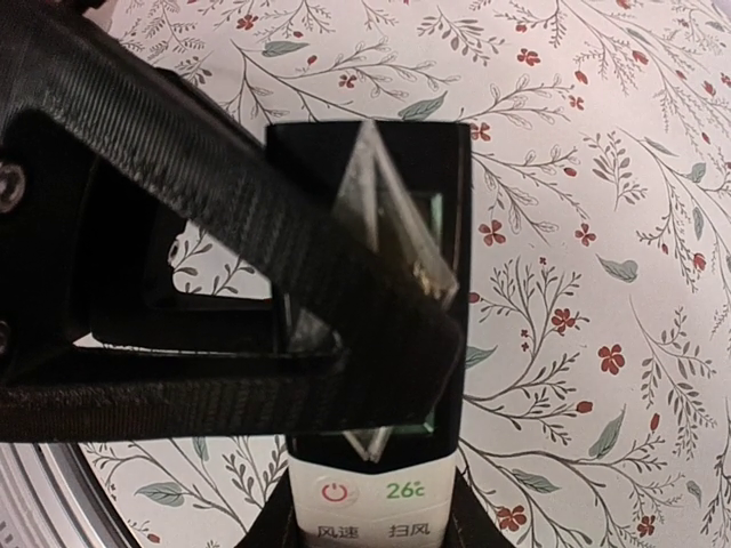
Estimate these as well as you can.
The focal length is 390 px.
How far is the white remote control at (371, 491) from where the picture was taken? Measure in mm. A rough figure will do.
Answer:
57 millimeters
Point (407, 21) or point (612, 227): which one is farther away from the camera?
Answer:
Point (407, 21)
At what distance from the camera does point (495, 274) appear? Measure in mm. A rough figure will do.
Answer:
188 millimeters
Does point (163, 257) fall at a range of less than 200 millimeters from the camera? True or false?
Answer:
True
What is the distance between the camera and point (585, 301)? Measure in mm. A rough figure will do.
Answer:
181 millimeters
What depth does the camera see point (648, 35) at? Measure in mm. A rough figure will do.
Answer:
226 millimeters
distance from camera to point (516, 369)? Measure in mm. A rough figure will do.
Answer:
176 millimeters
